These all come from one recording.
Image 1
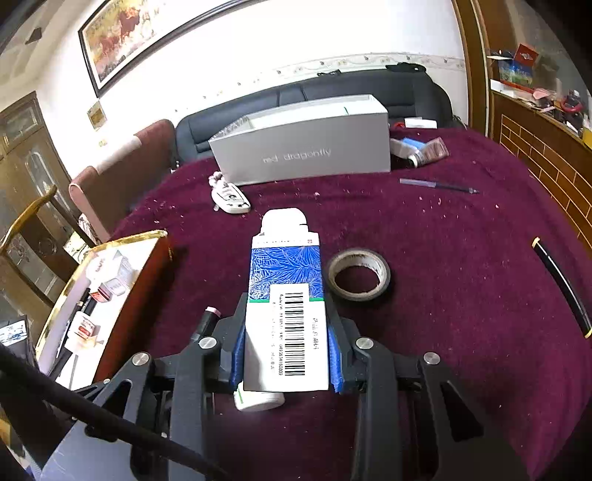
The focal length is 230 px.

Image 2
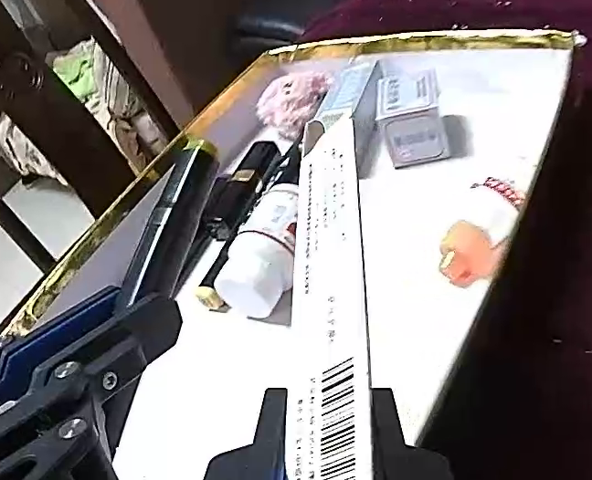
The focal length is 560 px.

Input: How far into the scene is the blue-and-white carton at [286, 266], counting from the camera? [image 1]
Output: Approx. 10.8 cm.
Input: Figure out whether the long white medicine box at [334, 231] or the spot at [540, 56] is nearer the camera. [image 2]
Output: The long white medicine box at [334, 231].
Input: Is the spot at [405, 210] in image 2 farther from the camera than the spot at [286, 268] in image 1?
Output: Yes.
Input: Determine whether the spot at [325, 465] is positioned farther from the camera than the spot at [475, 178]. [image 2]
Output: No.
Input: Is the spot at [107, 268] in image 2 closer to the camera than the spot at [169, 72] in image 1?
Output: Yes.
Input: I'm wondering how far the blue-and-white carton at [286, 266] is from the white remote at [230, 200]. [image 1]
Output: Approx. 26.0 cm.
